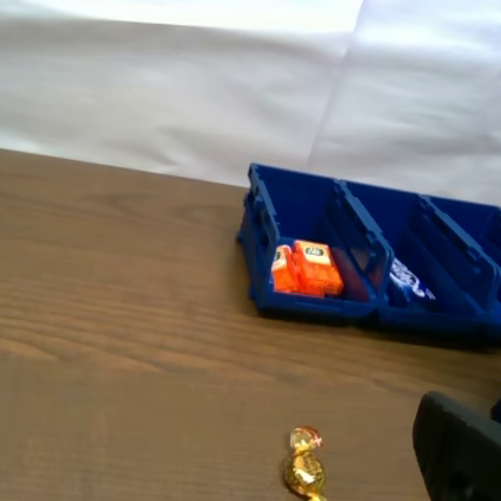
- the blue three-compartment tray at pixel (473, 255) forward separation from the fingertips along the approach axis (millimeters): 300
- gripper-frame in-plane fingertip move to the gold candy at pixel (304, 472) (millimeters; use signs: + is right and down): 61, 160
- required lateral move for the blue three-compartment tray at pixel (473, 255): right
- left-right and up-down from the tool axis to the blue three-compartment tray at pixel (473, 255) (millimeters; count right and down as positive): 235, 107
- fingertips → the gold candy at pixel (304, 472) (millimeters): 205
